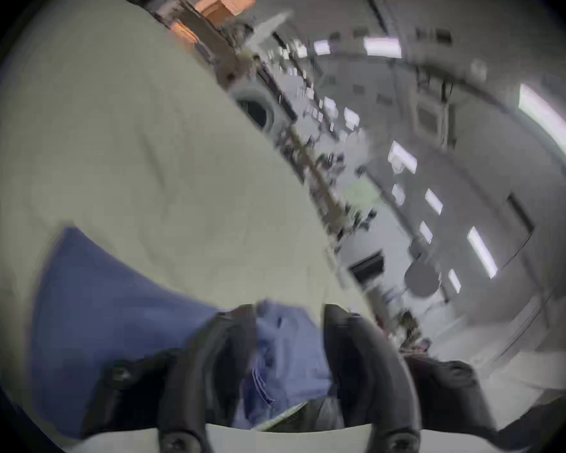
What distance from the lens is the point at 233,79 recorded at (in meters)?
1.079

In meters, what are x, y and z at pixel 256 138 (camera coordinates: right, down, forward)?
(-0.122, -0.406, 0.772)

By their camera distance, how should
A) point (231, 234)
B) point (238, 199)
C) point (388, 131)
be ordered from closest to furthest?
point (231, 234) < point (238, 199) < point (388, 131)

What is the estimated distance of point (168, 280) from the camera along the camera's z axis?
13.7 centimetres

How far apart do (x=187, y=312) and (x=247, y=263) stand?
0.138 meters

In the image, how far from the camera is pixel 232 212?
0.972ft

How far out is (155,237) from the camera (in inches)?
5.62

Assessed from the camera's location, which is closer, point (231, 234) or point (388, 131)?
point (231, 234)

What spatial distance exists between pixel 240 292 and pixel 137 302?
13.6 centimetres

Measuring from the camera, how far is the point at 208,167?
0.944ft

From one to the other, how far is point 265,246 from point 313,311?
20.2 cm

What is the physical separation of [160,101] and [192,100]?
0.143 meters

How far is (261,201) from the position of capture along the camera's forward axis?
443 millimetres

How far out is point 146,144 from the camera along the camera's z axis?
0.546 ft

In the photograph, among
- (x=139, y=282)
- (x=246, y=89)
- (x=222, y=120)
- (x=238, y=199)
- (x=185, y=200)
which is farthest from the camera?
(x=246, y=89)

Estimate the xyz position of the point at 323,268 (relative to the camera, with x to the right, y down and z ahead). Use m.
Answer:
(0.154, 0.162, 0.671)

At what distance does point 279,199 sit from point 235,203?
297 mm

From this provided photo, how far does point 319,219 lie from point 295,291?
973mm

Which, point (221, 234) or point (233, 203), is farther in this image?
point (233, 203)

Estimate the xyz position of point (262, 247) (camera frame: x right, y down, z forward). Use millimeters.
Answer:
(-39, 40, 335)

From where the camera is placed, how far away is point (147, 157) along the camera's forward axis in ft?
0.540

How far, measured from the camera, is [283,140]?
5.415 ft

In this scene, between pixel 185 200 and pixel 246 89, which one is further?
pixel 246 89
